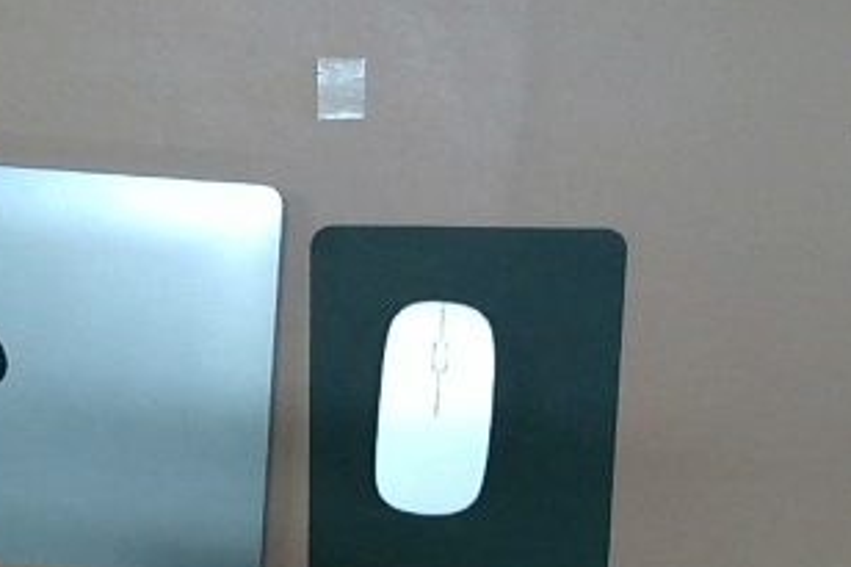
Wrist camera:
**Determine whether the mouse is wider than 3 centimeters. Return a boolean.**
true

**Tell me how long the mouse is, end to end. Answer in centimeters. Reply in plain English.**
Tip to tip, the mouse measures about 11.5 centimeters.

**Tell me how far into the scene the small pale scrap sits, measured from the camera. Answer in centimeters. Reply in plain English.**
The camera sees the small pale scrap at a depth of 54.2 centimeters.

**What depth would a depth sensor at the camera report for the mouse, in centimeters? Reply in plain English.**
From the look of it, the mouse is 56.6 centimeters from the camera.

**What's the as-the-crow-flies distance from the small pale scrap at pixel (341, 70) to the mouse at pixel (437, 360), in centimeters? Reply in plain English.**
The distance of the small pale scrap at pixel (341, 70) from the mouse at pixel (437, 360) is about 15.7 centimeters.

